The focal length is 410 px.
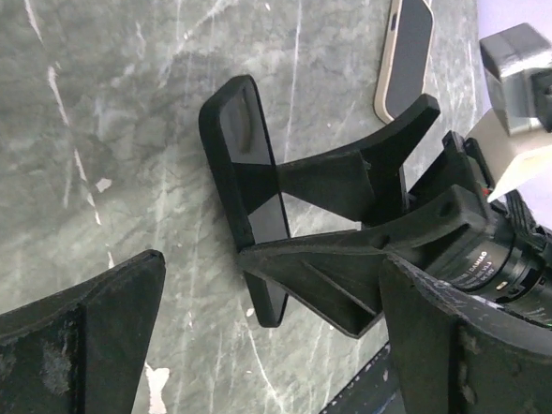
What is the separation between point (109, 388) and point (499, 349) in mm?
92

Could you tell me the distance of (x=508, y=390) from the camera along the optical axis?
0.198 ft

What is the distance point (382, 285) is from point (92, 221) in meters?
0.158

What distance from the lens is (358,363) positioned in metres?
0.411

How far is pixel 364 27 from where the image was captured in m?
0.385

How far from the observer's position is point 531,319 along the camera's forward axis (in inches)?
9.31

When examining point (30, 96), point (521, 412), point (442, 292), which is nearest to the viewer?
point (521, 412)

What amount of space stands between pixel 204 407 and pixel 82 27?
24.6 centimetres

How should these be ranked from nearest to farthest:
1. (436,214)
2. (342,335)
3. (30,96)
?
(436,214) → (30,96) → (342,335)

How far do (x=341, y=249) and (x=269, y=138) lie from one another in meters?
0.138

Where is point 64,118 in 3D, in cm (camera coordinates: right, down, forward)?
(-10.7, -4.5, 20.7)

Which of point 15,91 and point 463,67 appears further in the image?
point 463,67

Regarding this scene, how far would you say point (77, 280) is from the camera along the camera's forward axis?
8.48 inches

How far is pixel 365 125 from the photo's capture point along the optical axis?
0.395 metres

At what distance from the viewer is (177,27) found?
0.248 m

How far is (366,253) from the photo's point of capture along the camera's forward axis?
7.48 inches

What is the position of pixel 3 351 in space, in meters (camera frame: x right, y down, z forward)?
(-0.045, 0.024, 0.066)

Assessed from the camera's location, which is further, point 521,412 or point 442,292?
point 442,292

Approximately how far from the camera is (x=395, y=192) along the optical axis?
26.2 cm

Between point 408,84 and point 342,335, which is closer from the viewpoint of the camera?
point 342,335

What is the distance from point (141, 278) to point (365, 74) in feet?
1.083

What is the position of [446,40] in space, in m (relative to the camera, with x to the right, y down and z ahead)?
(0.219, -0.213, 0.513)

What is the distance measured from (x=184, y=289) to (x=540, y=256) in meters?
0.211
